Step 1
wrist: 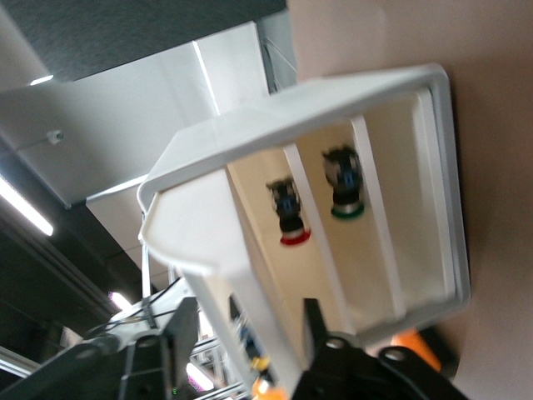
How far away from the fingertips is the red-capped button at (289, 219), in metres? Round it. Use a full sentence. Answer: The red-capped button at (289, 219) sits 0.23m from the gripper's fingertips.
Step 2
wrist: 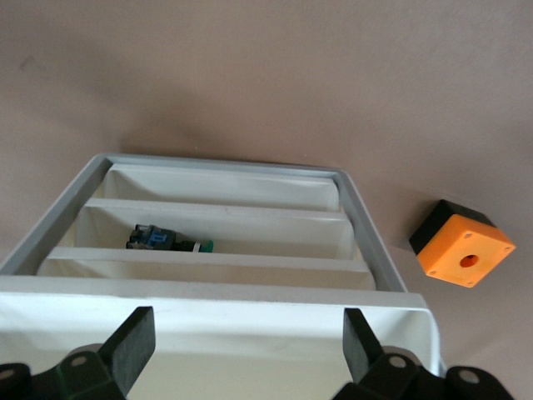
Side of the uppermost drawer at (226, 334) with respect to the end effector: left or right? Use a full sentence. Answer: Relative to the gripper, the uppermost drawer at (226, 334) is on the left.
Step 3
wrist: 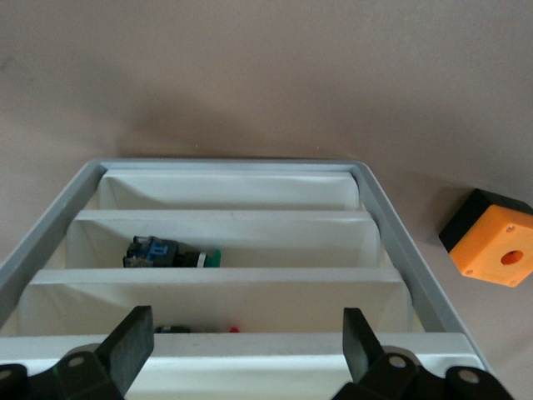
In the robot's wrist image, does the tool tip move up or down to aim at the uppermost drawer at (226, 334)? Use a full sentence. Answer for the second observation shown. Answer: Going by the hand-eye camera, the hand must shift toward the uppermost drawer at (226, 334) down.
